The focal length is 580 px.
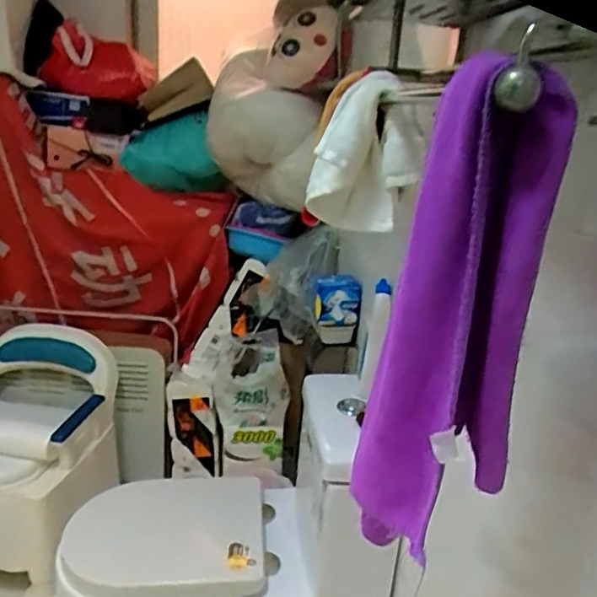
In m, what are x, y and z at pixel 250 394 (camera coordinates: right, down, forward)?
(-0.152, 0.305, 1.857)

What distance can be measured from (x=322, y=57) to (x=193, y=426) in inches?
50.14

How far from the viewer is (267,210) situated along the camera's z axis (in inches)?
80.62

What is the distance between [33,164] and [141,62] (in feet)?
2.034

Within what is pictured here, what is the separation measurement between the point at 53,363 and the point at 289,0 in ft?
4.891

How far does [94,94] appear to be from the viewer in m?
2.231

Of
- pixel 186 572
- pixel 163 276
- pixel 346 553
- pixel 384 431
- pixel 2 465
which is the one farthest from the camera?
pixel 163 276

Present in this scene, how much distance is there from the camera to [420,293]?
479 millimetres

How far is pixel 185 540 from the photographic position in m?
1.307

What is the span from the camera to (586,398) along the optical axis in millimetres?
1333

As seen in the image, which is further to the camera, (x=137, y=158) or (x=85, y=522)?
(x=137, y=158)

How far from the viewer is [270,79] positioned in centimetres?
200.9

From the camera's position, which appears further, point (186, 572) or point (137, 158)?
point (137, 158)

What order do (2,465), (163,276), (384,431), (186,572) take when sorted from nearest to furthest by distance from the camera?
1. (384,431)
2. (186,572)
3. (2,465)
4. (163,276)

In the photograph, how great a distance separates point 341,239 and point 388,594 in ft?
3.578

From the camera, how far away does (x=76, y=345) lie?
76.78 inches

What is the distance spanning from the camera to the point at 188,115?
6.914 ft

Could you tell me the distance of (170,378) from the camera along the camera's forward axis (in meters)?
2.019

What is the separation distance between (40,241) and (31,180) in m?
0.213

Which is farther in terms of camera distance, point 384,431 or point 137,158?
point 137,158

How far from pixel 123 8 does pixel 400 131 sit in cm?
226.1

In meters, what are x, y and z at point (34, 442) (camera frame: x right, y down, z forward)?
(-0.736, 0.400, 1.622)

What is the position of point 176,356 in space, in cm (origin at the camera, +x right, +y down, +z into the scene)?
(-43.1, 20.4, 206.0)
